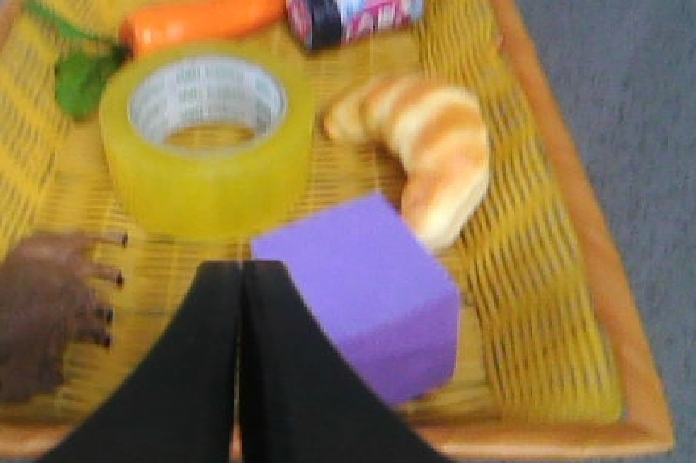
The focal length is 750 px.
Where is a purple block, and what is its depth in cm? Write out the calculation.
Pixel: (384, 300)
Edges: (310, 217), (450, 375)
Apparent size = √((450 - 310)² + (375 - 217)²) = 211 px
Physical size ≈ 8.1 cm
Depth = focal length · physical size / apparent size = 750 · 8.1 / 211 = 28.8 cm
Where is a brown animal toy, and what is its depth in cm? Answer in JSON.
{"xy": [34, 307], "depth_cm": 30.7}
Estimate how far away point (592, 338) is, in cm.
26.9
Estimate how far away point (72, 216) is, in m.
0.385
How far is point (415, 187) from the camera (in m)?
0.356
